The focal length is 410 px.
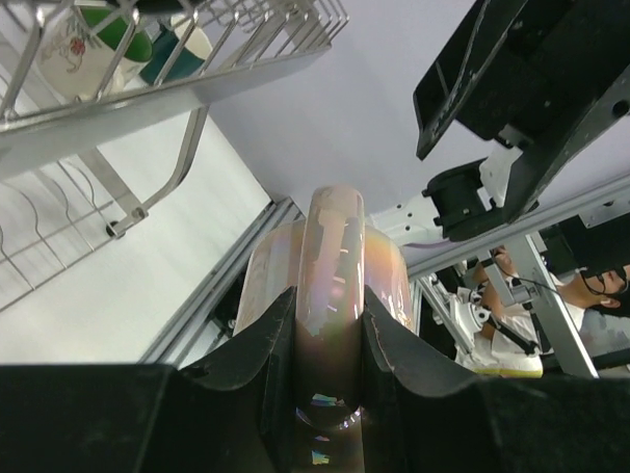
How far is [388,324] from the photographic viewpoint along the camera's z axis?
0.101 meters

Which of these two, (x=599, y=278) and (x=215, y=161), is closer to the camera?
(x=215, y=161)

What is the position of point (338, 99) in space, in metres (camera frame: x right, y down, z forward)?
(0.046, -0.269, 0.797)

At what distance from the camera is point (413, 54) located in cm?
72.9

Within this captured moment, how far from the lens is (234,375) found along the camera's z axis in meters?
0.069

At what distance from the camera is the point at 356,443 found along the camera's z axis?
0.115 metres

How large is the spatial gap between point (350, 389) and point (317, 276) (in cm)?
3.2

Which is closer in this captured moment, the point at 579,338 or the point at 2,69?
the point at 2,69

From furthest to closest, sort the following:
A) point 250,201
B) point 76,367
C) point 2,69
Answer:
1. point 250,201
2. point 2,69
3. point 76,367

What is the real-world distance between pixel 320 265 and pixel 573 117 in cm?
18.6

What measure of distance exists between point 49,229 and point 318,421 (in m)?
0.467

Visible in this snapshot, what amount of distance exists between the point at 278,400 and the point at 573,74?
0.795 feet

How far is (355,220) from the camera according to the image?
0.415 feet

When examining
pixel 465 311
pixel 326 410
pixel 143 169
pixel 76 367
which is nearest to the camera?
pixel 76 367

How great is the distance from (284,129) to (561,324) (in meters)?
0.756

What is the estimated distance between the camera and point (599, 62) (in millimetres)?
217

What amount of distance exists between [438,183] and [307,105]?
36.6cm

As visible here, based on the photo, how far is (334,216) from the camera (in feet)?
0.413

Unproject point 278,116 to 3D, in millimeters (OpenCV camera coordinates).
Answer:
(-76, -246, 842)

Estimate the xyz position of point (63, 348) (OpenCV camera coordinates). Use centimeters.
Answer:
(-26.3, 11.8, 42.6)

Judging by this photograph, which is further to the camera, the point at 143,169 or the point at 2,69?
the point at 143,169

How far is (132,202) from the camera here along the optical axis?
0.492 meters

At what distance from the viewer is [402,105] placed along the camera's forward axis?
2.558 feet
